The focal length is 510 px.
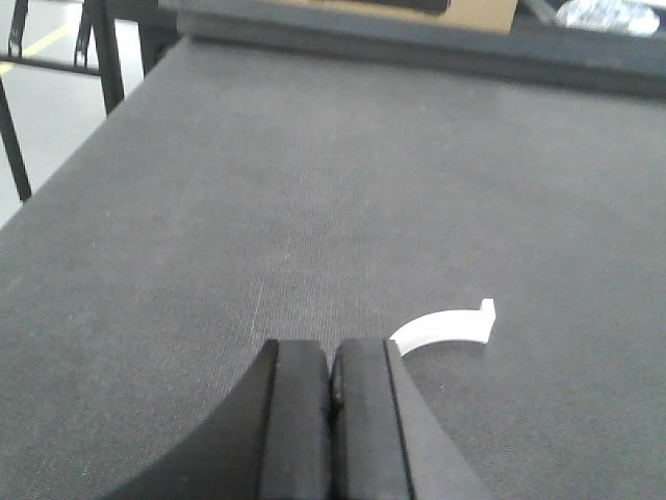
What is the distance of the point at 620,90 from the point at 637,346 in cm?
62.7

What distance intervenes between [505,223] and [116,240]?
38.3 cm

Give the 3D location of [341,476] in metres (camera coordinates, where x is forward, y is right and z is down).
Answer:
(0.074, 0.003, 0.035)

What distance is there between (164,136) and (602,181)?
1.747ft

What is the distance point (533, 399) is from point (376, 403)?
326 millimetres

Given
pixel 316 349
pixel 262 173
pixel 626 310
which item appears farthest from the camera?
pixel 262 173

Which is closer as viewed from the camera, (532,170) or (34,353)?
(34,353)

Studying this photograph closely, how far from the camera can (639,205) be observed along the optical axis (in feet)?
1.975

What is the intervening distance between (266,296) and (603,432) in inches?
10.16

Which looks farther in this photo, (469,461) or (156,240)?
(156,240)

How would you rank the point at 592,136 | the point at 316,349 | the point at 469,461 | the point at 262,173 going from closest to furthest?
the point at 316,349 → the point at 469,461 → the point at 262,173 → the point at 592,136

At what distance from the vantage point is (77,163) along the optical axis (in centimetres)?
55.4

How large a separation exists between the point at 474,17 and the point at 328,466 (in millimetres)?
910

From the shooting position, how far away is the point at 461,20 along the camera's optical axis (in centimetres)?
86.4

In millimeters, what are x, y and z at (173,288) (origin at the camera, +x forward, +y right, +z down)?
(418, -119, 49)

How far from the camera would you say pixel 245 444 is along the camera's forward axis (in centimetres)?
7.7

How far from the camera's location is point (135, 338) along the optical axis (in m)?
0.374

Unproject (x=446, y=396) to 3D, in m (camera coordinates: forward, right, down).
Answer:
(0.362, 0.088, 0.118)

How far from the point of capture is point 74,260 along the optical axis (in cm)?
43.2

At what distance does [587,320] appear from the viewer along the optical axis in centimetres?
43.8

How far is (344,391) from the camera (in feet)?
0.299

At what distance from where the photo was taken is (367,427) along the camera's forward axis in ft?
0.271

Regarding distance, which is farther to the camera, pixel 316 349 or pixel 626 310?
pixel 626 310
